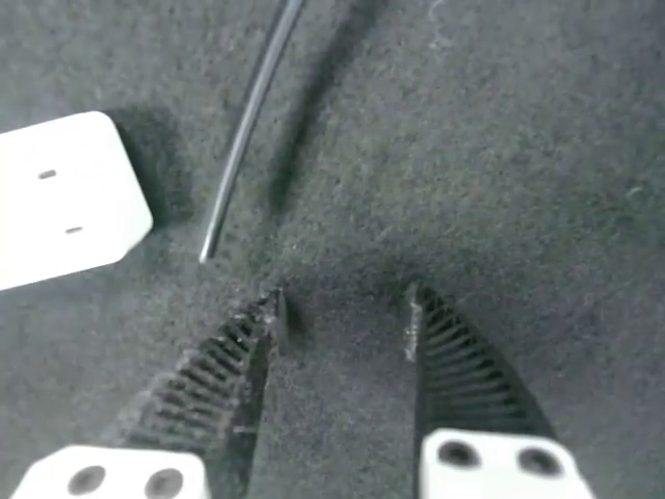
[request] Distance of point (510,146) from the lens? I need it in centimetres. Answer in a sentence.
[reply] Point (510,146) sits 11.0cm from the camera.
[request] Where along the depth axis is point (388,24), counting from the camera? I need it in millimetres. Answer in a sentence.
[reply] The camera is separated from point (388,24) by 102mm.
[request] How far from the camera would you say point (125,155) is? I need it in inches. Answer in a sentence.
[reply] Point (125,155) is at a depth of 4.4in.
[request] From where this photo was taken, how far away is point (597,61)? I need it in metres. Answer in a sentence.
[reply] From the lens, point (597,61) is about 0.104m away.
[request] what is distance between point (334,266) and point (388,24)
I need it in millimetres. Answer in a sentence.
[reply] Between point (334,266) and point (388,24), the distance is 57mm.
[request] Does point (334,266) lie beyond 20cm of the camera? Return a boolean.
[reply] False
